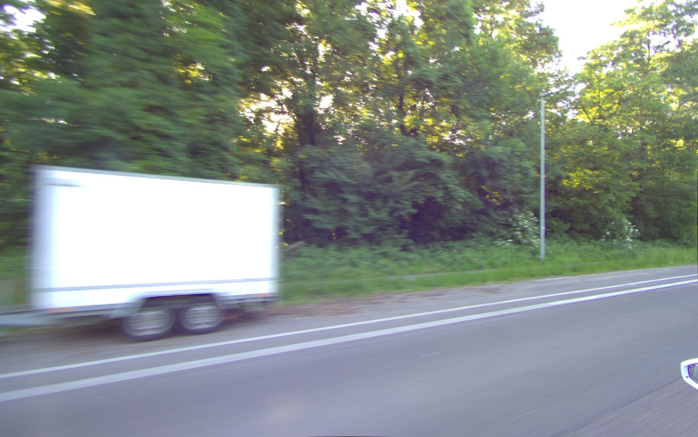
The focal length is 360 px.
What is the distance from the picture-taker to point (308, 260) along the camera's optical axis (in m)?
12.9

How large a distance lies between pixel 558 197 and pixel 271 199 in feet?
75.6

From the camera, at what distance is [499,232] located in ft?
68.3

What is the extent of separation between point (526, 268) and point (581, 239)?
13.1 metres

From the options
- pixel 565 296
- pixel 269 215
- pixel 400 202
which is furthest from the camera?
pixel 400 202

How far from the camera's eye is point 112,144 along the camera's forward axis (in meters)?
9.41

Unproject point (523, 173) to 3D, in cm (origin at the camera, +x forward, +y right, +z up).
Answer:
(1836, 881, 235)

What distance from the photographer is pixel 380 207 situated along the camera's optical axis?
16204mm

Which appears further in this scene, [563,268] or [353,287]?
[563,268]

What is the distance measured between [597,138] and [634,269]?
1213 centimetres

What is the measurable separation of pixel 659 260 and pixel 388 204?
13.6 meters

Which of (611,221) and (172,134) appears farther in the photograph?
(611,221)

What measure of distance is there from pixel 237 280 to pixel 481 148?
639 inches

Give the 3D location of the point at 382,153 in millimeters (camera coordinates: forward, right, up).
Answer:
(15886, 1376, 2895)

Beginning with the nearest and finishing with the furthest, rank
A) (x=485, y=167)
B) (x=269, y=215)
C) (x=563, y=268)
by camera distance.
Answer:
(x=269, y=215)
(x=563, y=268)
(x=485, y=167)

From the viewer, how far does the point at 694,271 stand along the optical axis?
13127 mm

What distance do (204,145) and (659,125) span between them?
29720 millimetres

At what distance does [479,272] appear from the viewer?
38.8 feet

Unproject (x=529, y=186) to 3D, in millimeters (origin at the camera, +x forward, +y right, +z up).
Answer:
(21588, 10727, 2027)

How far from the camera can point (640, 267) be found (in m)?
14.7

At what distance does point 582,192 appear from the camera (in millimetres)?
22753

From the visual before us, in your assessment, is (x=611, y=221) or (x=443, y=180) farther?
(x=611, y=221)

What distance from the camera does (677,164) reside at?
2536 centimetres
